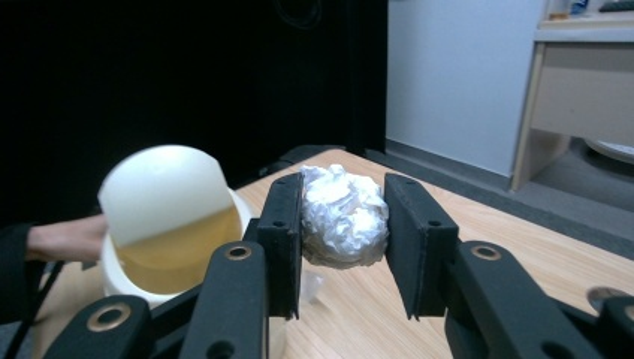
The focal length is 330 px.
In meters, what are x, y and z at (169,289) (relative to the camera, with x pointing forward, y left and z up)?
(0.237, 0.108, -0.081)

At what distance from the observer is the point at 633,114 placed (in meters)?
1.125

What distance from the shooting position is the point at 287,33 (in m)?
1.366

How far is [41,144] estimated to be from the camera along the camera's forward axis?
94.9 centimetres

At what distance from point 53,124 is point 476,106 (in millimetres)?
1642

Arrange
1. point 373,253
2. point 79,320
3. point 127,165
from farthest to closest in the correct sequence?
point 127,165, point 373,253, point 79,320

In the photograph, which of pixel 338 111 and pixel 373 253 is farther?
pixel 338 111

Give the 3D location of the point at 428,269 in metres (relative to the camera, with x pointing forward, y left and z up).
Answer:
(0.075, -0.026, -0.021)

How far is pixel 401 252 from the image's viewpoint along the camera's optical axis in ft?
0.280

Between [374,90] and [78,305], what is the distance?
148.7cm

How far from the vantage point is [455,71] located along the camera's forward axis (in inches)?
60.07

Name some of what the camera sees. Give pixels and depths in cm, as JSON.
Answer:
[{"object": "wad", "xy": [344, 216], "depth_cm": 9.2}]

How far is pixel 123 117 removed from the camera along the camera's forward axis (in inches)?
41.97

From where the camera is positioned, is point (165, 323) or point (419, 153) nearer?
point (165, 323)

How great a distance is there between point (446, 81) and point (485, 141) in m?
0.346

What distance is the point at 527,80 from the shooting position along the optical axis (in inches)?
52.00

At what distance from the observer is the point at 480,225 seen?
0.472 m

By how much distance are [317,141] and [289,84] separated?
0.356 metres
